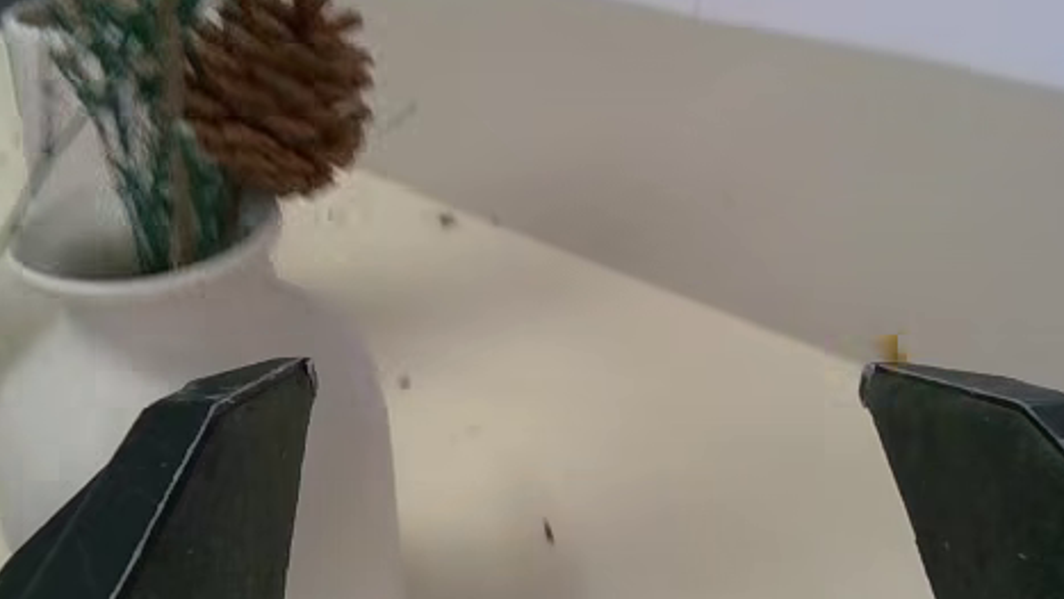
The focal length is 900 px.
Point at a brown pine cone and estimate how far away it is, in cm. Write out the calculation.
Pixel: (272, 85)
Edges: (217, 158), (352, 10)
Size in the image = sqrt((352 - 217)^2 + (158 - 10)^2) = 200 px
Real size: about 3.6 cm
Distance = focal length * real size / size in the image = 900 * 3.6 / 200 = 16.2 cm
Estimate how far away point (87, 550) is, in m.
0.062
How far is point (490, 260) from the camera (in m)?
0.442
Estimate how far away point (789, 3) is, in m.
0.692
